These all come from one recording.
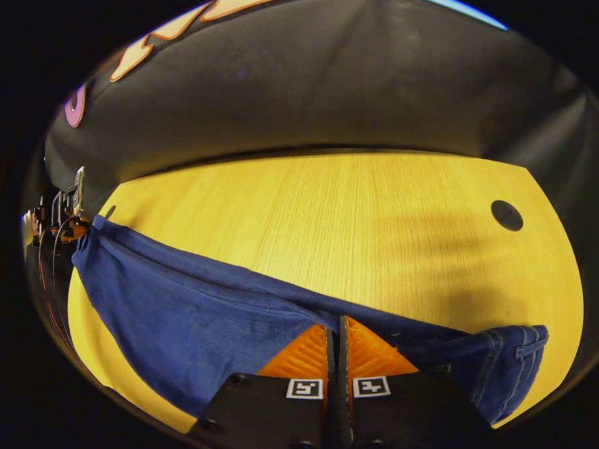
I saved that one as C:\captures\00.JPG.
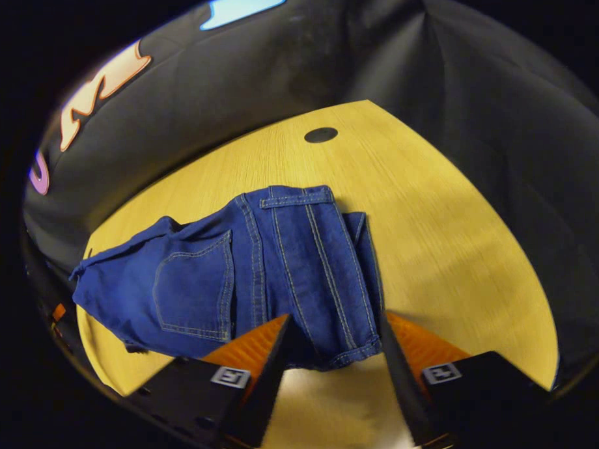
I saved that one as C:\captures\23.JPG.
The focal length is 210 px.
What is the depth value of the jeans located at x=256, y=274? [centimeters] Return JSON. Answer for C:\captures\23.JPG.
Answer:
{"value_cm": 17.1}
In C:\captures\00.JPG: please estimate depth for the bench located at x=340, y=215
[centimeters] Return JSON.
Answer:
{"value_cm": 23.3}
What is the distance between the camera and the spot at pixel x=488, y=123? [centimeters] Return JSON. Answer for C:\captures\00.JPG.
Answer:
{"value_cm": 18.9}
